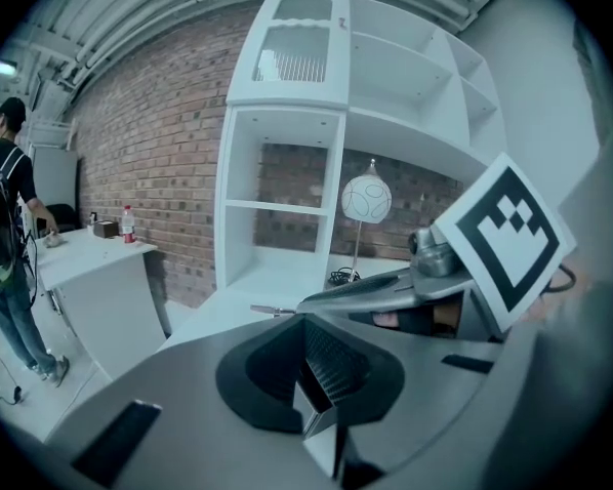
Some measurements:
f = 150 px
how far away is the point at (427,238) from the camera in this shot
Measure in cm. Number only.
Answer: 10.2
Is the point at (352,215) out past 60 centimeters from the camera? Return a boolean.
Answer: false
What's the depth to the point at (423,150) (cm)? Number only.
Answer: 38.6
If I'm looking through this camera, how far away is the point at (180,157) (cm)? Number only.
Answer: 57.8
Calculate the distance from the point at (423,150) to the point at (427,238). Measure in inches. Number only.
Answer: 19.9
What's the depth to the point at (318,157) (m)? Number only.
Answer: 0.591
